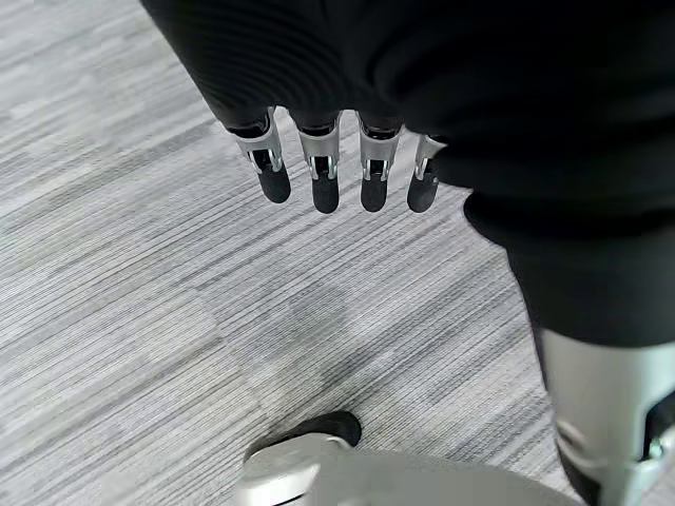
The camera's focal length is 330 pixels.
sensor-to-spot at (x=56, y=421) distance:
51 centimetres
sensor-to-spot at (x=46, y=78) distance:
72 centimetres
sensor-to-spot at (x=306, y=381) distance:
55 centimetres
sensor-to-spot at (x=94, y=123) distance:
69 centimetres
